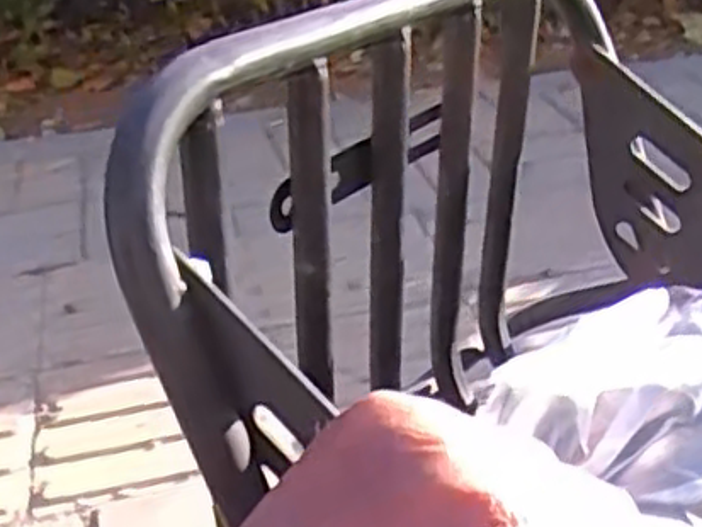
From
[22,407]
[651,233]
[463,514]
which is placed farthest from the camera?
[22,407]

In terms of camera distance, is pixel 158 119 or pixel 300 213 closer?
pixel 158 119

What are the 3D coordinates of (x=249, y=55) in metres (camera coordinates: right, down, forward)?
(-0.026, -0.055, 0.282)

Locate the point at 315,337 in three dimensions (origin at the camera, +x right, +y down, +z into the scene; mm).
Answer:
(-11, 24, 344)

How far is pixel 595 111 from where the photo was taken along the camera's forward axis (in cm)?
43.2

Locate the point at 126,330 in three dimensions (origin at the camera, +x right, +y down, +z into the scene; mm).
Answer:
(-270, 83, 1293)

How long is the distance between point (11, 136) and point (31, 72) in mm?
370

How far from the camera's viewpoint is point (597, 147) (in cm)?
43.8

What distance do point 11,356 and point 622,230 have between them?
38.59 inches

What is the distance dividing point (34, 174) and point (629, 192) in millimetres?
1574

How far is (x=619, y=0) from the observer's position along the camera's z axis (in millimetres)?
2651

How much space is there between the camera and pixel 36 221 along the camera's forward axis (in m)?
1.610

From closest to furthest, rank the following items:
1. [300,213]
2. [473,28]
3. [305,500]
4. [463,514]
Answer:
[463,514] → [305,500] → [300,213] → [473,28]

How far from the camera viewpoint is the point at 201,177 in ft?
0.917

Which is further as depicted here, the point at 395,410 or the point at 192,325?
the point at 192,325

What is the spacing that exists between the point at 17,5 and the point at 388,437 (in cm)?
225.8

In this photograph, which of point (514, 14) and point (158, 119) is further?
point (514, 14)

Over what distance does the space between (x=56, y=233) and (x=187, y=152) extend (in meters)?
1.358

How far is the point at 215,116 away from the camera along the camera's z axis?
0.885 ft

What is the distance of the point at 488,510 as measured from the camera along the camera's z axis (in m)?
0.188

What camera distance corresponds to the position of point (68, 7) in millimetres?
2466

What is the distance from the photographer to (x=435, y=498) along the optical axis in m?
0.194

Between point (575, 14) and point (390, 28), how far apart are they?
4.75 inches
